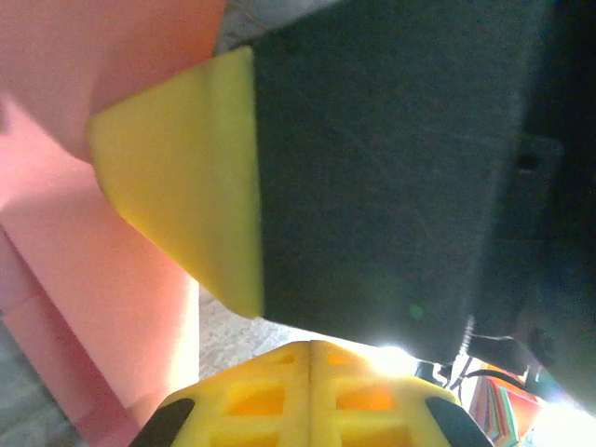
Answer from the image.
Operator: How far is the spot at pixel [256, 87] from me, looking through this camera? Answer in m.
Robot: 0.039
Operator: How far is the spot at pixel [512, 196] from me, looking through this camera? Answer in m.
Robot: 0.055
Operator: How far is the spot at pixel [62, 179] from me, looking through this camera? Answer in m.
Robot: 0.067
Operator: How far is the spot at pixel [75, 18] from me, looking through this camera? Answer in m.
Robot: 0.064
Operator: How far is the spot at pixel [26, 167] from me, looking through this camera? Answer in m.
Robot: 0.063
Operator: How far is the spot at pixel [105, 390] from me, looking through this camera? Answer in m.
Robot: 0.083
